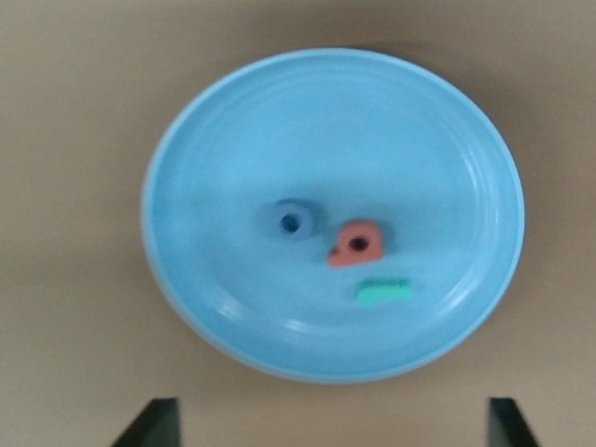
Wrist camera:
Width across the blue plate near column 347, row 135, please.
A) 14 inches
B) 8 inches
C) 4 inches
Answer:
B
